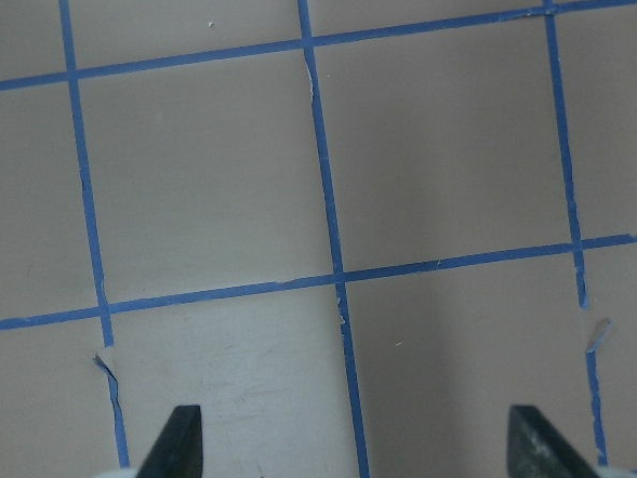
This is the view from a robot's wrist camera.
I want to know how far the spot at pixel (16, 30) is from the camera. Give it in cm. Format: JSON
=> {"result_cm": 50.1}
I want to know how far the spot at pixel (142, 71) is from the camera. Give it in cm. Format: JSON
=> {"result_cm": 50.3}
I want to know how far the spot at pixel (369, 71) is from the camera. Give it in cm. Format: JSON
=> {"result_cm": 50.5}
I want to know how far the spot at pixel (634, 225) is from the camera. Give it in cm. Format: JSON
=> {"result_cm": 50.9}
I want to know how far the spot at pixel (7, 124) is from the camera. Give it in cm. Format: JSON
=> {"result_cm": 50.3}
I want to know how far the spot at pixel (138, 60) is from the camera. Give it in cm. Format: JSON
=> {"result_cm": 50.3}
